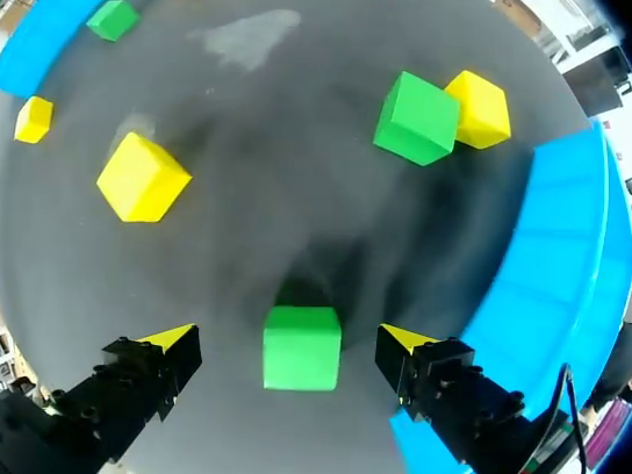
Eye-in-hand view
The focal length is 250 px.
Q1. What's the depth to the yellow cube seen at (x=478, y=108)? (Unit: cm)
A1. 8.6

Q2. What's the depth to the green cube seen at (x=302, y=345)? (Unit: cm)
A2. 8.4

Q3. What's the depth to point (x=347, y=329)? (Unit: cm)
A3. 11.6

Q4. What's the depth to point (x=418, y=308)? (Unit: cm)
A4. 11.7

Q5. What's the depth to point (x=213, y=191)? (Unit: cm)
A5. 11.2

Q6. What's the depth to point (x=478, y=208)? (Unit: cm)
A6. 11.6

